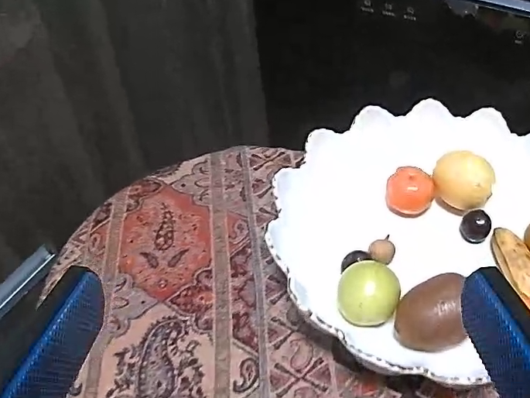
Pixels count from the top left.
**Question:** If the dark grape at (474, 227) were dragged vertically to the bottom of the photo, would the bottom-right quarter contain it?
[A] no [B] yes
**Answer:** [B]

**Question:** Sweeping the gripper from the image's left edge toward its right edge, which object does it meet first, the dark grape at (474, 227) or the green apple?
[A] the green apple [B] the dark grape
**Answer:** [A]

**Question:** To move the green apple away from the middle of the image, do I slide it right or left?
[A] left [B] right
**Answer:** [B]

